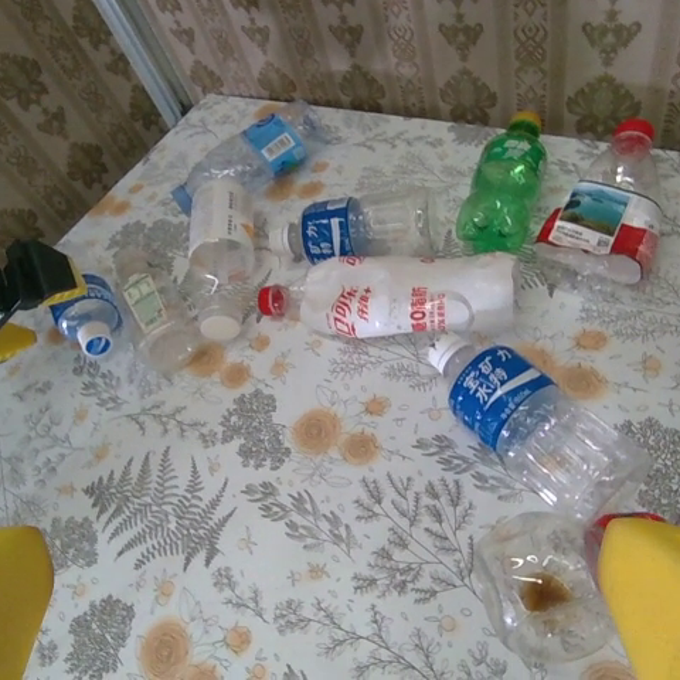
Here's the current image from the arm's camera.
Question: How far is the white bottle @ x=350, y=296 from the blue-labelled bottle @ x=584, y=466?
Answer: Estimated: 22.4 cm.

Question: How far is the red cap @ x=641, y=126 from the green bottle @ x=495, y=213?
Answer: Estimated: 15.0 cm.

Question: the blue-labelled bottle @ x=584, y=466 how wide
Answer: I'd estimate 6.0 cm.

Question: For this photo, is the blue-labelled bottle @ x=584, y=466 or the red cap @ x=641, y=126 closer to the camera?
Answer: The blue-labelled bottle sits closer.

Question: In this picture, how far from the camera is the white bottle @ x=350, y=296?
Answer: Its depth is about 47.7 cm.

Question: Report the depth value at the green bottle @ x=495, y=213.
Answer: It's 46.7 cm away.

